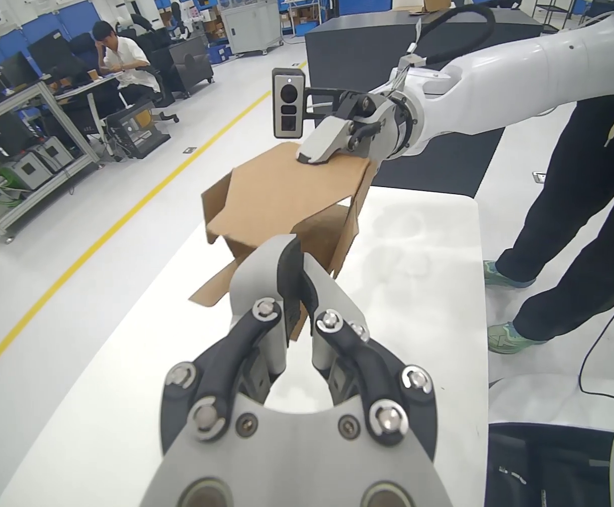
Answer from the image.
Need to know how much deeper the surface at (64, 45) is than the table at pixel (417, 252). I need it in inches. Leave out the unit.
54
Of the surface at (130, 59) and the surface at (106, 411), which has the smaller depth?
surface at (106, 411)
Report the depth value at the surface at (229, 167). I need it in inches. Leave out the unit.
81
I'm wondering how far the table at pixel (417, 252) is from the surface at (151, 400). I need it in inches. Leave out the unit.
20
